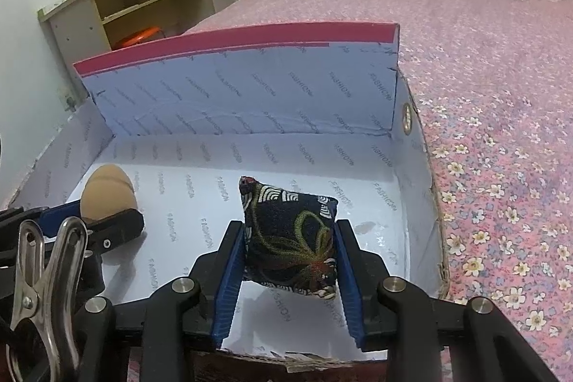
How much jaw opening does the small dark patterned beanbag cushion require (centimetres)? 3.3
